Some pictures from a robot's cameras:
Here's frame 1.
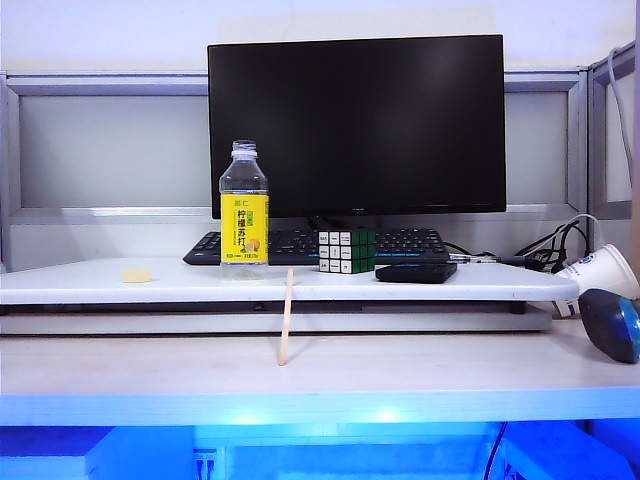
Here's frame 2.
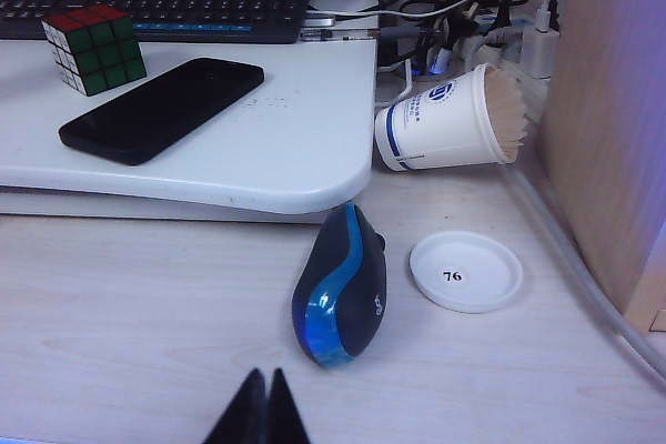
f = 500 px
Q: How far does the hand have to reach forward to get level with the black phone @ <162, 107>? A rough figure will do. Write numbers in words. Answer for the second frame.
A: Two hundred ninety-eight millimetres
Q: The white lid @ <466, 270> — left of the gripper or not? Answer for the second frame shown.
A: No
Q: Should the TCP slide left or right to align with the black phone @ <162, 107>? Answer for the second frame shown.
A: Left
